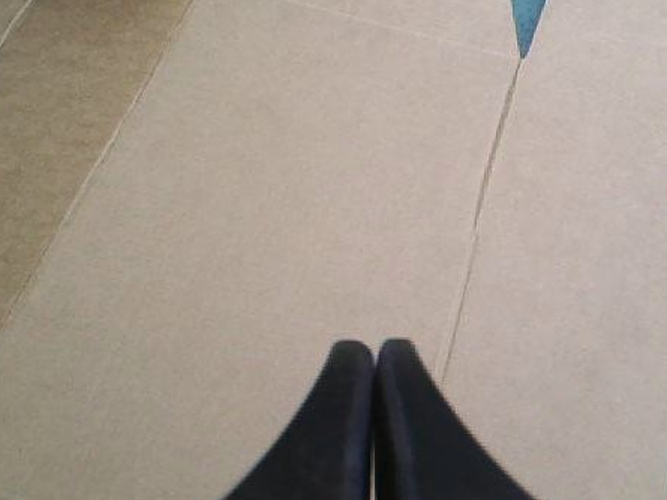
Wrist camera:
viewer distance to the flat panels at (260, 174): 0.364 m
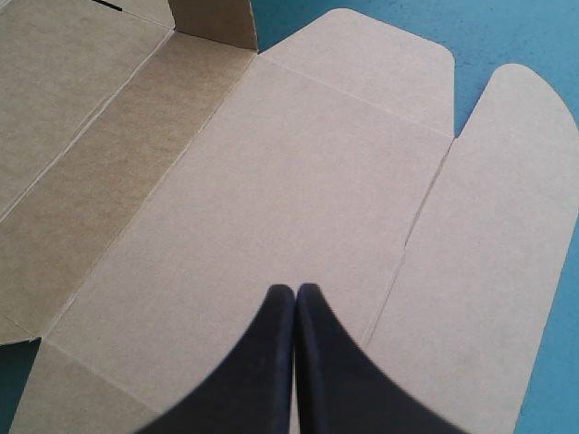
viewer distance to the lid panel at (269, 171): 0.362 m
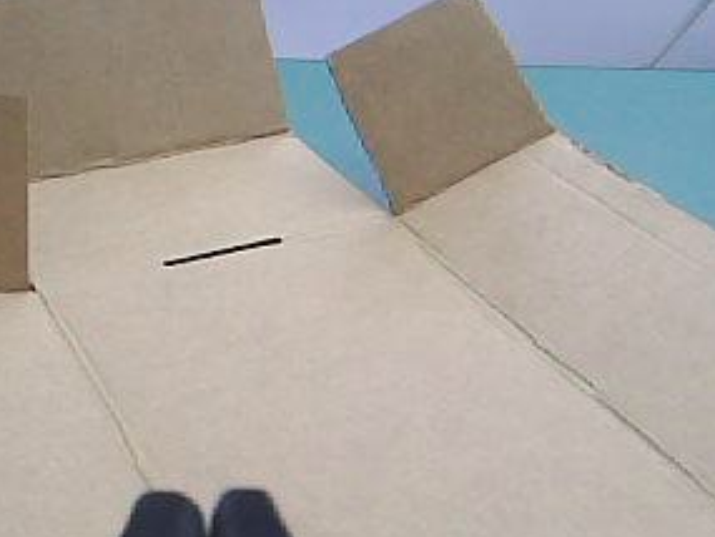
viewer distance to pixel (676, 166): 0.709 m
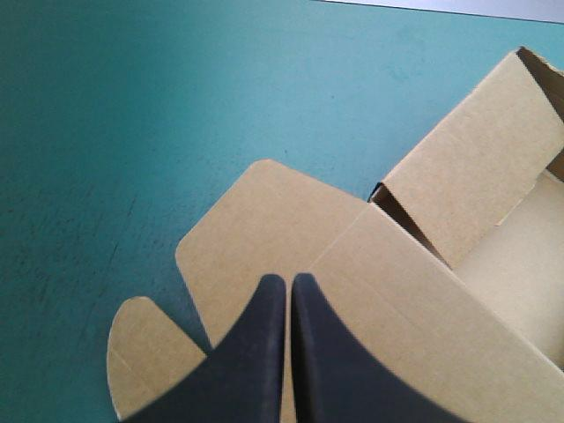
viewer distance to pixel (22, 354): 0.396 m
